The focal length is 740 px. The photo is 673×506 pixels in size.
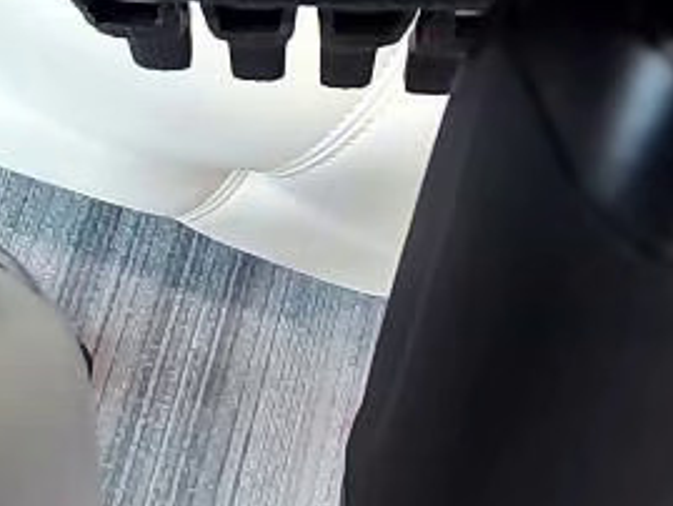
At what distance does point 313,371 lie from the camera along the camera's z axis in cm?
64.3

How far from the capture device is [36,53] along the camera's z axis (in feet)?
0.991

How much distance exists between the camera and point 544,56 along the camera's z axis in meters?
0.047

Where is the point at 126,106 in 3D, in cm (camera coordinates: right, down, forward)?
(-9.8, -6.8, 33.9)

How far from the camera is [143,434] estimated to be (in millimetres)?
578

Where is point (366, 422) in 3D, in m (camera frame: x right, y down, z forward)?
(0.003, 0.015, 0.069)

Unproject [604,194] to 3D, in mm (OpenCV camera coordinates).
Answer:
(16, -4, 46)

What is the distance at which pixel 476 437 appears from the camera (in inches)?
2.15

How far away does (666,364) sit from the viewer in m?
0.046

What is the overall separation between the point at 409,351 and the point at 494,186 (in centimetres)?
1.6

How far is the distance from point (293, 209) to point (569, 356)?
376mm

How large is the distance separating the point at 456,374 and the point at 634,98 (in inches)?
0.91

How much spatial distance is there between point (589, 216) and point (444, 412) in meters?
0.019

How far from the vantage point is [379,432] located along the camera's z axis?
0.065 meters

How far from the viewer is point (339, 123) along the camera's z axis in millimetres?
313

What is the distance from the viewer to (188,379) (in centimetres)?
59.5
